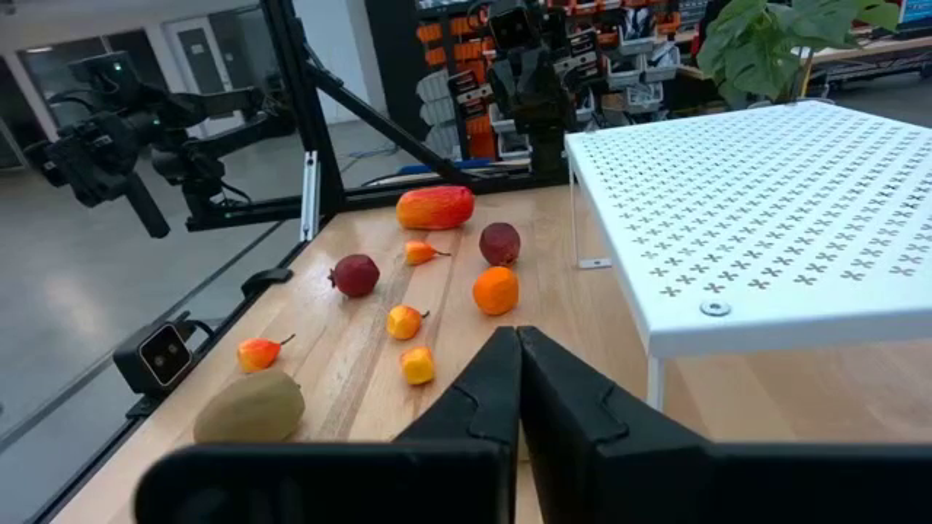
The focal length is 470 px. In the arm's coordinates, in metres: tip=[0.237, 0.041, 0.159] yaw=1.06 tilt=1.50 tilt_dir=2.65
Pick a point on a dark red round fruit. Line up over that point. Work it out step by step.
Dark red round fruit: at (354, 275)
Spot straight below the gripper: below the image
Error right in the image ≈ -0.160 m
Error up in the image ≈ 0.356 m
Image right, in the arm's axes = (cos(yaw), sin(yaw)) = (cos(1.06), sin(1.06)) = (0.489, 0.872)
Image up, in the arm's axes = (-sin(yaw), cos(yaw)) = (-0.872, 0.489)
Move = error right × image right + error up × image up = -0.160 × (0.489, 0.872) + 0.356 × (-0.872, 0.489) = (-0.389, 0.035) m
Goal = tip + move = (0.237, 0.041) + (-0.389, 0.035) = (-0.152, 0.076) m
Distance to move = √((-0.389)² + 0.035²) = 0.391 m
Lined up before the move (within 0.02 m)? 0.391 ≥ 0.02, so no
